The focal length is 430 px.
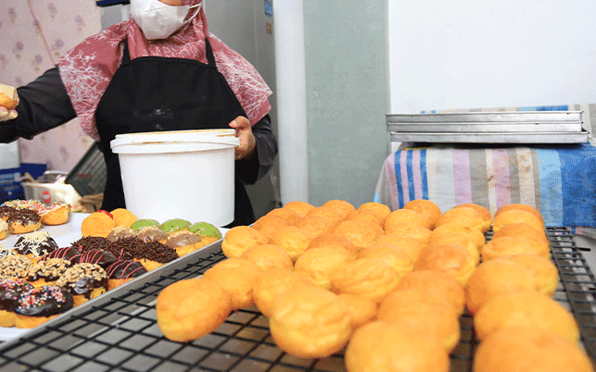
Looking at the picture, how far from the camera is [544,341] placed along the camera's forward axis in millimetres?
395

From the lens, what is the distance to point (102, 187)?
108 inches

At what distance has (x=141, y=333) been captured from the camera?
0.53m

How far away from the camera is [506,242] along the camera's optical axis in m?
0.67

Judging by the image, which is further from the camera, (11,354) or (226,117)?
(226,117)

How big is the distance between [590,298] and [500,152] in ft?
4.46

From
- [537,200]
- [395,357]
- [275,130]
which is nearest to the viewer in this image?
[395,357]

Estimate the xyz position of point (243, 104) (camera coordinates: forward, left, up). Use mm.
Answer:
(1850, 237, 356)

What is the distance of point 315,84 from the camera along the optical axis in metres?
2.76

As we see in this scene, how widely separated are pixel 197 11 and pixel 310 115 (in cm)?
120

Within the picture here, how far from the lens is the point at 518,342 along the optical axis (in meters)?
0.39

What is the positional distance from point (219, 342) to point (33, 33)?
14.9 ft

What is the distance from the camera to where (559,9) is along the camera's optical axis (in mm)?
2325

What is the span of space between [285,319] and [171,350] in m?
0.19

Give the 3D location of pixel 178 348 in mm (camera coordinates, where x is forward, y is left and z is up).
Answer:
(555, 154, -209)

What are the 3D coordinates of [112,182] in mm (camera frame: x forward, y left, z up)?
(1719, 744, 14)

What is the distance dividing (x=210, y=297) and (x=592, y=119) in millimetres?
2188

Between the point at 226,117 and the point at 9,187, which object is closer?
the point at 226,117

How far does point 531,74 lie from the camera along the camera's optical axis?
2422mm

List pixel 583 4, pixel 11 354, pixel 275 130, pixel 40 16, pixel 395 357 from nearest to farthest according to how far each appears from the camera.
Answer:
pixel 395 357
pixel 11 354
pixel 583 4
pixel 275 130
pixel 40 16

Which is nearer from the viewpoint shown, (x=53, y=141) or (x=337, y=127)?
(x=337, y=127)

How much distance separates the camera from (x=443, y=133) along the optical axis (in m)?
1.95

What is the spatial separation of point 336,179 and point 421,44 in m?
0.99
